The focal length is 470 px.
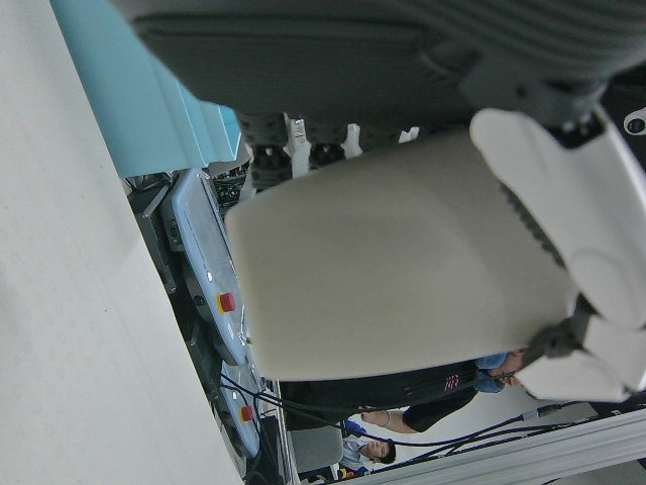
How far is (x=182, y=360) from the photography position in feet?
1.78

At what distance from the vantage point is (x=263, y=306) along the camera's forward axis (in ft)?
0.40

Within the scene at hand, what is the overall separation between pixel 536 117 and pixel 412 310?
55 mm

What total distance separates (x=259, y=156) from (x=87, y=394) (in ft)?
0.94

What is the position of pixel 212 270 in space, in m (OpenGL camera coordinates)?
(-0.171, -0.045, -0.709)

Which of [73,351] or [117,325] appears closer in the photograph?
[73,351]

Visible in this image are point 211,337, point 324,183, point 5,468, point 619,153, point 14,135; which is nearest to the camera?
point 619,153

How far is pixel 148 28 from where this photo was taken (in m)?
0.08

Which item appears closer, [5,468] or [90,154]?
[5,468]

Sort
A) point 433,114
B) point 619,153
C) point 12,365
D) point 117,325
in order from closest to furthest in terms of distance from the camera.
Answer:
1. point 619,153
2. point 433,114
3. point 12,365
4. point 117,325

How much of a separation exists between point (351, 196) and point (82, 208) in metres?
0.35

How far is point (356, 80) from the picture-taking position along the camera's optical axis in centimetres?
8.8

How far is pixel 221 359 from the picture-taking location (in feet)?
2.50

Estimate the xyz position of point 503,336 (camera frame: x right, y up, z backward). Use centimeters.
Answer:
(4.4, -2.4, -11.4)

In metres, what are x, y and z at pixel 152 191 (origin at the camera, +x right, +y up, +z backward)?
(-0.251, 0.072, -0.682)

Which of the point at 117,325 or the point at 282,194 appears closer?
the point at 282,194

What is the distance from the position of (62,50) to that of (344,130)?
406mm

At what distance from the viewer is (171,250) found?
0.64 m

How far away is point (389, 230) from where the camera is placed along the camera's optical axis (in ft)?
0.37

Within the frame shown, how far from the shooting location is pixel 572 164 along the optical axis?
76mm

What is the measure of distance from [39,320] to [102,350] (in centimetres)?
7.7

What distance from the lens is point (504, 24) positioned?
63 millimetres

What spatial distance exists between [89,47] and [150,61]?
57 millimetres
